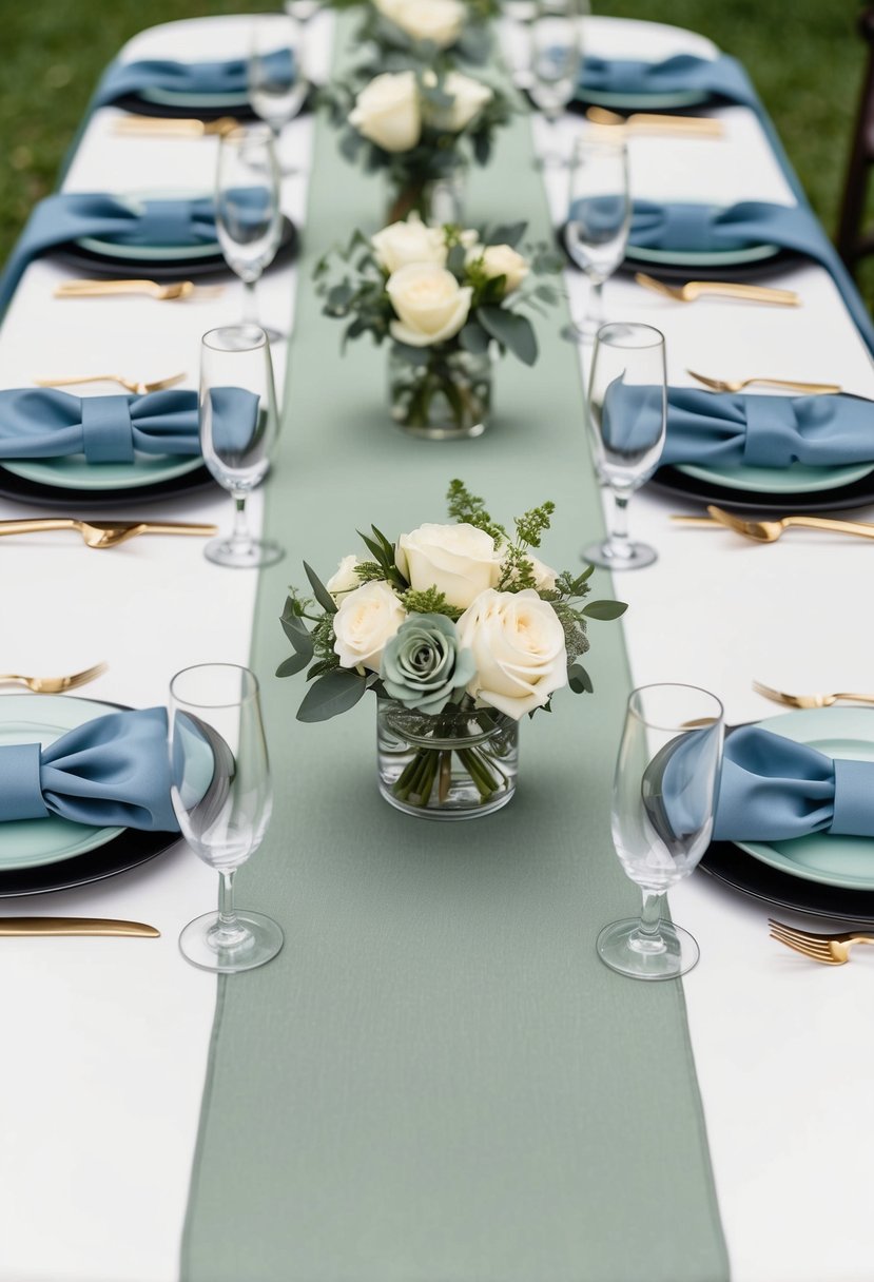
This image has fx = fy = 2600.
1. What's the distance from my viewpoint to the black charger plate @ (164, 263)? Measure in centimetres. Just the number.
285.6
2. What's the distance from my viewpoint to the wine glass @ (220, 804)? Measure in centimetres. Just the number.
176.6
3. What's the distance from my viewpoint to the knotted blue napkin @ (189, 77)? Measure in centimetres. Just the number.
344.8
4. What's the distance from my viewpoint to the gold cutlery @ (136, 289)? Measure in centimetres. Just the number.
279.6
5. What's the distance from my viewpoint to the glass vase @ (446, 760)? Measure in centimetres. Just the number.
195.8
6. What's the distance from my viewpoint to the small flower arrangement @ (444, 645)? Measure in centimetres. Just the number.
183.8
